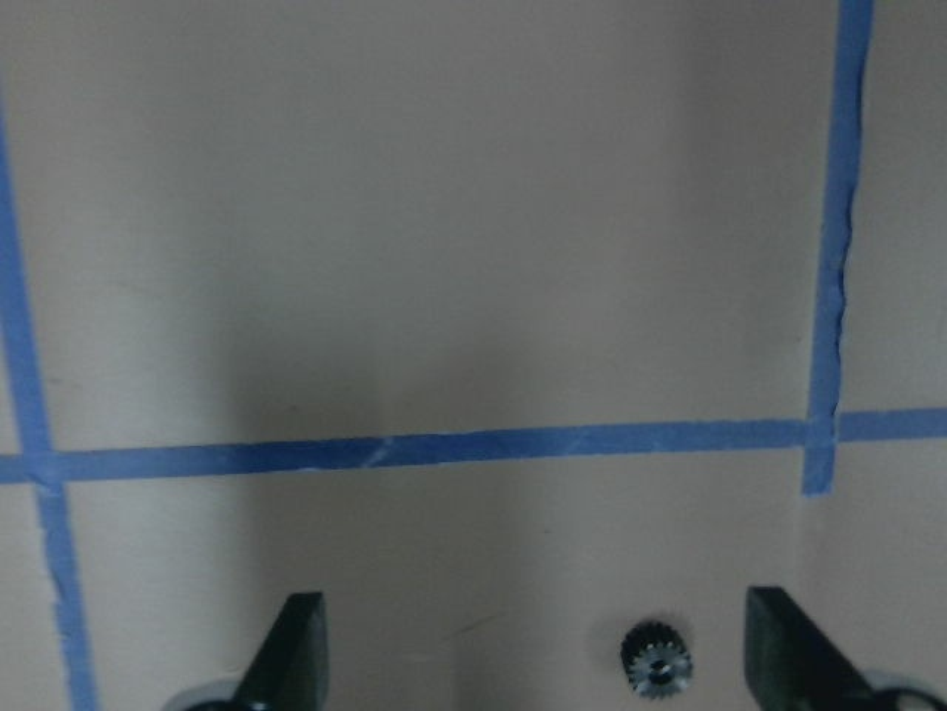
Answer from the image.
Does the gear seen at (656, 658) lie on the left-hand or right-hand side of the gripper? Right, that's it.
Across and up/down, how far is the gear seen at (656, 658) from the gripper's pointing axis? Move the gripper 0.046 m right and 0.048 m down.
